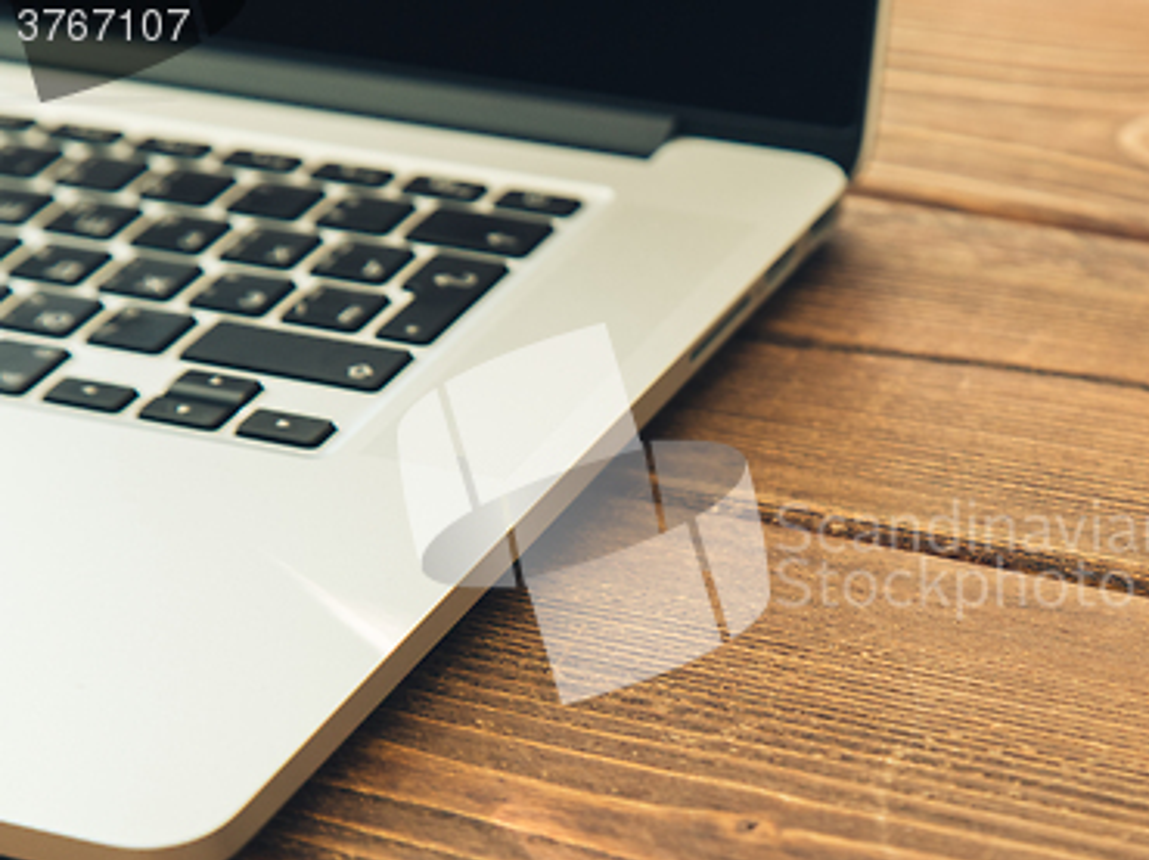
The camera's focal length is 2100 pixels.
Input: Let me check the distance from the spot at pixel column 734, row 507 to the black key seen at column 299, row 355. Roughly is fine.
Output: 81 mm.
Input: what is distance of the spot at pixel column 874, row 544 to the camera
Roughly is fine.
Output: 370 mm.
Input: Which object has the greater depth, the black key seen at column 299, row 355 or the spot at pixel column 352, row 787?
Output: The black key seen at column 299, row 355.
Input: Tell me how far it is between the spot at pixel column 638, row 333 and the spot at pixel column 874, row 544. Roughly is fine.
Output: 59 mm.
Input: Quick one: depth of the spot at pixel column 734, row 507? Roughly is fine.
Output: 380 mm.
